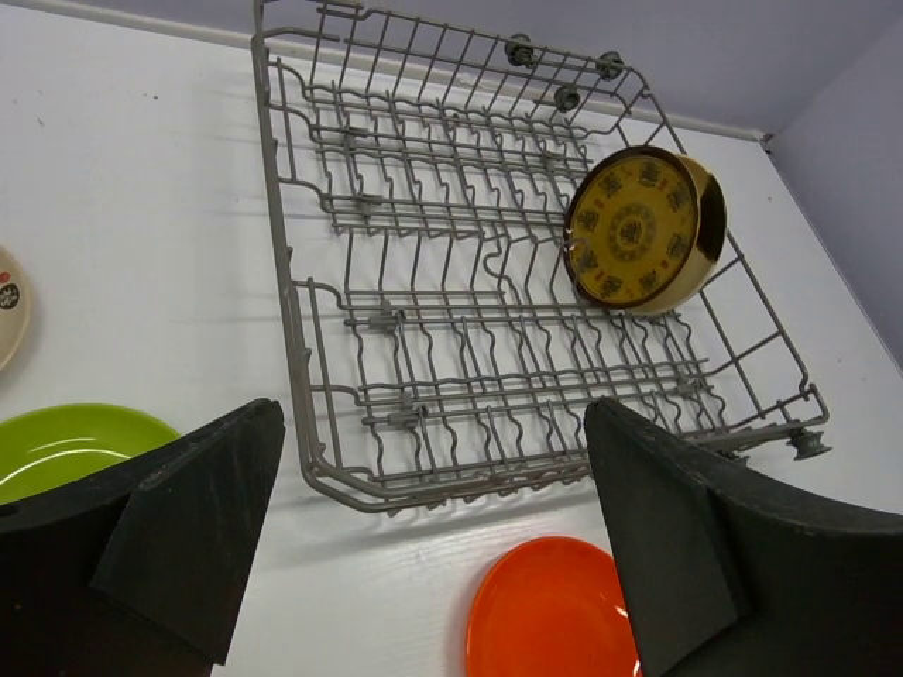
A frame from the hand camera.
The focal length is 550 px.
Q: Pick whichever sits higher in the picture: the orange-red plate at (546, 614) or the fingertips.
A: The fingertips
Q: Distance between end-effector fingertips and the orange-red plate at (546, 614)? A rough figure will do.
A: Approximately 0.29 m
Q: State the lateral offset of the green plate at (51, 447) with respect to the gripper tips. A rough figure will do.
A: Left by 0.23 m
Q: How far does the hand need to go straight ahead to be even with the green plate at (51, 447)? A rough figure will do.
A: Approximately 0.07 m
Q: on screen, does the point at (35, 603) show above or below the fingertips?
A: Below
